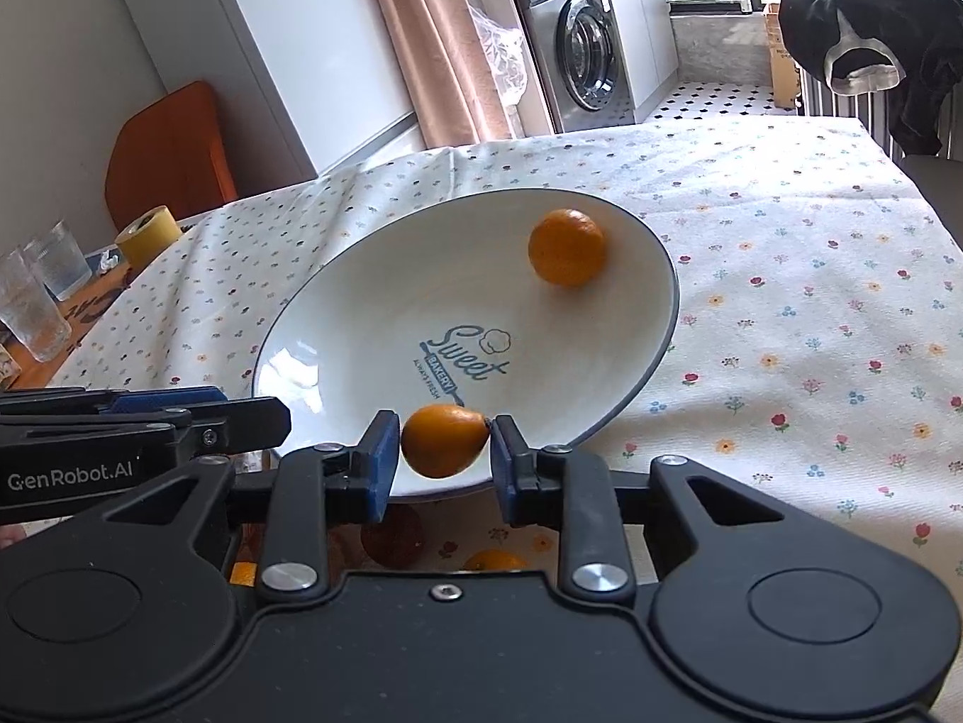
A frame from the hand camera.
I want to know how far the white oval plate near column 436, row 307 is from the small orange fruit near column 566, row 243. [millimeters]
85
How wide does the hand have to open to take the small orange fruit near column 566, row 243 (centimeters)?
4.0
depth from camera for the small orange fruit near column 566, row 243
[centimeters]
26.2
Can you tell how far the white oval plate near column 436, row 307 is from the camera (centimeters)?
30.4
